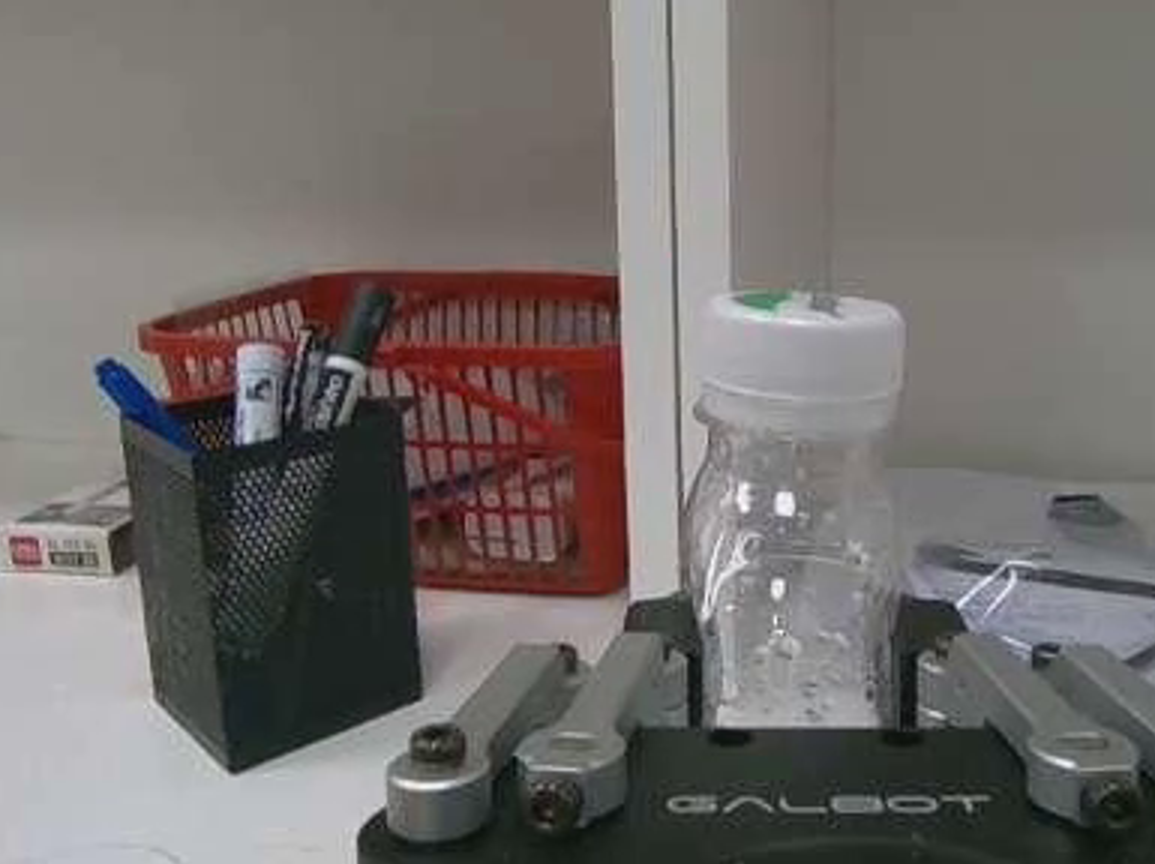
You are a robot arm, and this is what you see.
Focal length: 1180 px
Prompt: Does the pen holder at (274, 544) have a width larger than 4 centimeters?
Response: yes

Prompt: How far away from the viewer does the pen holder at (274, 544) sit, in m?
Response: 0.373 meters

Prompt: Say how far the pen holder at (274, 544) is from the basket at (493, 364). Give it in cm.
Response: 11.7 centimeters

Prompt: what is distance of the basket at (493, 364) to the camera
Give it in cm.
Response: 46.1 centimeters

